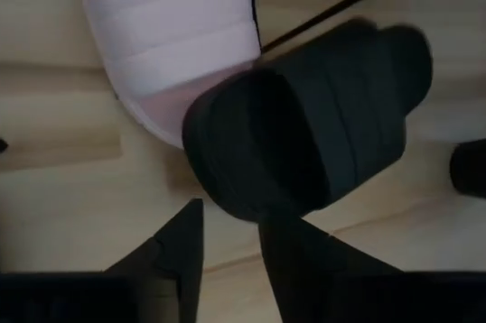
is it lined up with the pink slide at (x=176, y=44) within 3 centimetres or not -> nope
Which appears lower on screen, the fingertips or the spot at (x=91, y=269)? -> the spot at (x=91, y=269)
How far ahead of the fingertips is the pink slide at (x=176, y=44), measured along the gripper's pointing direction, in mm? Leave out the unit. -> 87
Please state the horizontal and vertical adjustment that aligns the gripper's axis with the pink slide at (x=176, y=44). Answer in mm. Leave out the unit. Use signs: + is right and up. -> [-27, 63]
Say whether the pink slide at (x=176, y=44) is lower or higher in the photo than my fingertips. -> higher
